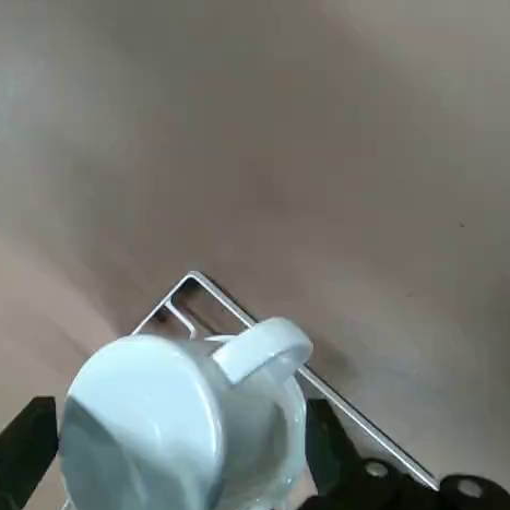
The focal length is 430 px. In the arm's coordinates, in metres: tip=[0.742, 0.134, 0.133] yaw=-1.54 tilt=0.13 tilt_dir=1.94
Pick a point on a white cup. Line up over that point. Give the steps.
White cup: pixel (184, 430)
Spot straight below the gripper: (183, 405)
Offset right in the picture ≈ 0.007 m
Offset up in the picture ≈ 0.010 m, ignoring height (the point only appears below the landing spot because of the viewpoint)
Picture right, in the arm's axes = (cos(yaw), sin(yaw)) = (cos(-1.54), sin(-1.54)) = (0.031, -1.000)
Picture up, in the arm's axes = (-sin(yaw), cos(yaw)) = (1.000, 0.031)
Move = offset right × picture right + offset up × picture up = 0.007 × (0.031, -1.000) + 0.010 × (1.000, 0.031) = (0.010, -0.007) m
New position = tip + move = (0.742, 0.134) + (0.010, -0.007) = (0.752, 0.127) m
Length of the move = √(0.010² + (-0.007)²) = 0.012 m
Lined up before the move (within 0.02 m)? 0.012 < 0.02, so yes
